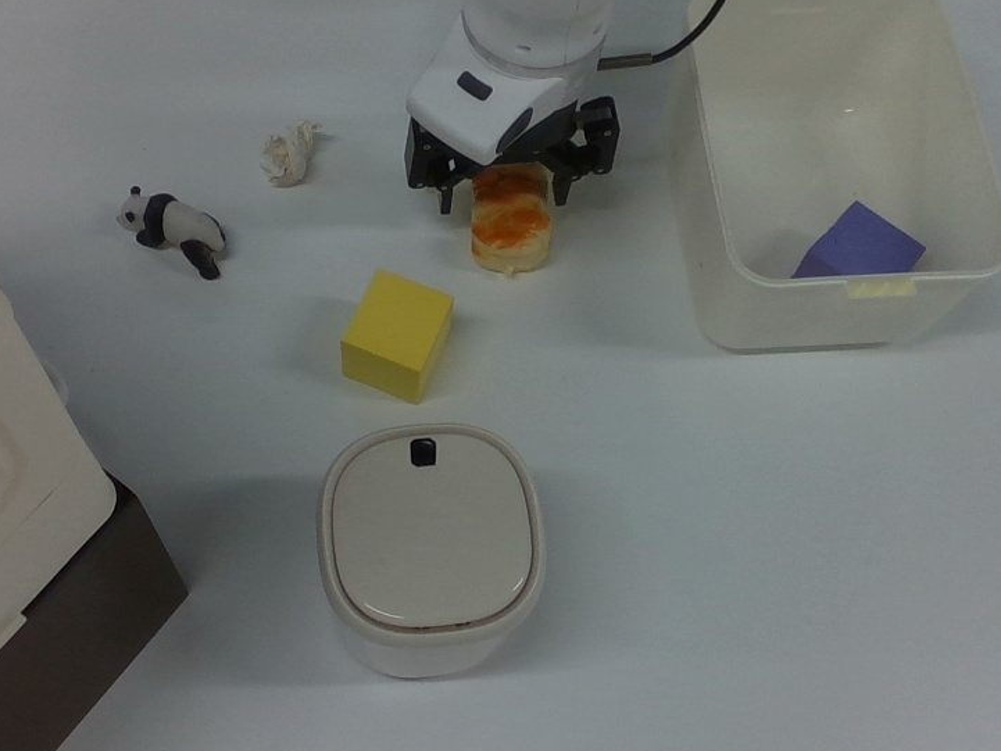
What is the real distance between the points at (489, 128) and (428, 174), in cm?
14.9
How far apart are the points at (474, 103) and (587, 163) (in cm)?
18.5
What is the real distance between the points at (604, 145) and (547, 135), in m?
0.08
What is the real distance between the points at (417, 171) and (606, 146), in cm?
13.2
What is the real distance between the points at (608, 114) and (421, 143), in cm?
13.0
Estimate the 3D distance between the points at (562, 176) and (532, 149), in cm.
10.3
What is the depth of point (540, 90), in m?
0.72
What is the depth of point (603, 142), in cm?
85.5
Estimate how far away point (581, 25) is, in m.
0.69
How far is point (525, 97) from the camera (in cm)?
72.3
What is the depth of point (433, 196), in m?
0.91
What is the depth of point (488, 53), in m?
0.72
